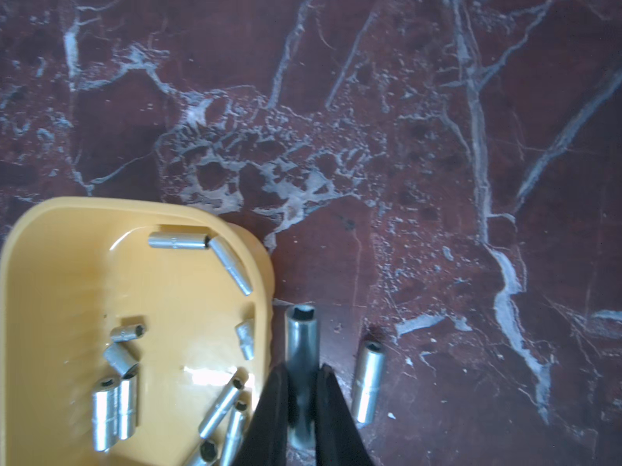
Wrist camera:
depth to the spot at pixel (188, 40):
194 mm.
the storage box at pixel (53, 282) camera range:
171 mm.
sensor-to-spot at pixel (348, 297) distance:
194 mm.
